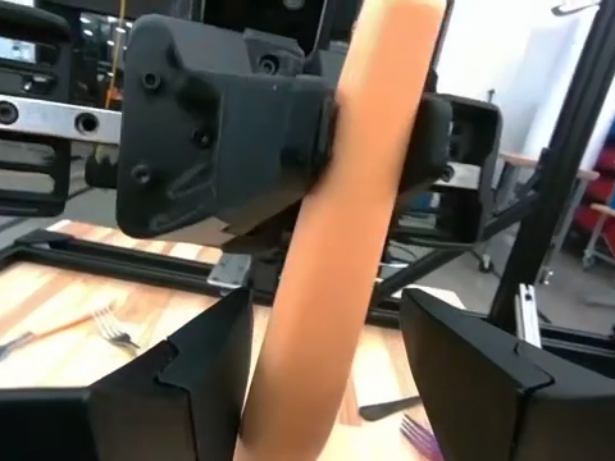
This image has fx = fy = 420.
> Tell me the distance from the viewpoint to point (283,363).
0.075 m
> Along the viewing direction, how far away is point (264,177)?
0.072 m
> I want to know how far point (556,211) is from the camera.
0.567 m
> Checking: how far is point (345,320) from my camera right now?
0.074 m
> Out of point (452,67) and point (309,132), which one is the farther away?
point (452,67)
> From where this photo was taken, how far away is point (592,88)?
0.526 m
